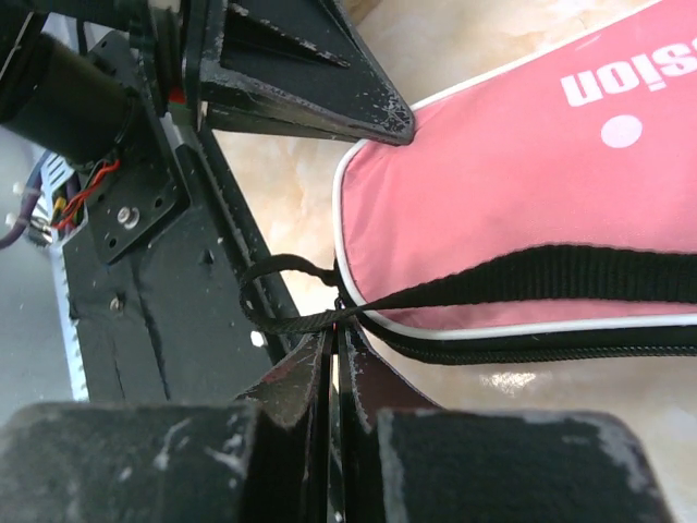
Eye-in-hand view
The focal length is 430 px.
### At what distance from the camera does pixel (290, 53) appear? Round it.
15cm

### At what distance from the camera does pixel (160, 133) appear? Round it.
28cm

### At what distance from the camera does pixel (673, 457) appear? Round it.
13cm

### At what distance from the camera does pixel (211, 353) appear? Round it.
21cm

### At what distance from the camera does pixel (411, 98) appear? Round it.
21cm

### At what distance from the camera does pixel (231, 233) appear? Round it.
23cm

